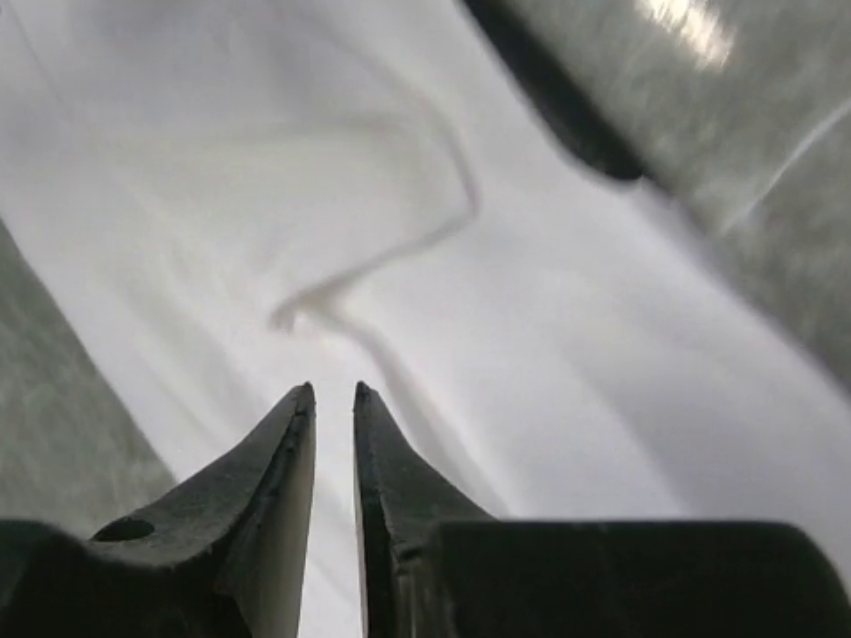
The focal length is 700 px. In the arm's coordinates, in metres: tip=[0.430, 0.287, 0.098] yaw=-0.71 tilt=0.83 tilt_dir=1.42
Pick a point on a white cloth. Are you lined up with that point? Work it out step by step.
White cloth: pixel (238, 125)
Where the gripper would land if it went straight down: (471, 334)
Gap right in the image ≈ -0.088 m
Gap up in the image ≈ 0.066 m
Image right, in the arm's axes = (cos(yaw), sin(yaw)) = (cos(-0.71), sin(-0.71)) = (0.758, -0.652)
Image up, in the arm's axes = (-sin(yaw), cos(yaw)) = (0.652, 0.758)
Move = gap right × image right + gap up × image up = -0.088 × (0.758, -0.652) + 0.066 × (0.652, 0.758) = (-0.024, 0.107) m
Goal = tip + move = (0.430, 0.287) + (-0.024, 0.107) = (0.406, 0.394) m
Distance to move = √((-0.024)² + 0.107²) = 0.110 m
Lined up (within 0.02 m)? 0.110 ≥ 0.02, so no
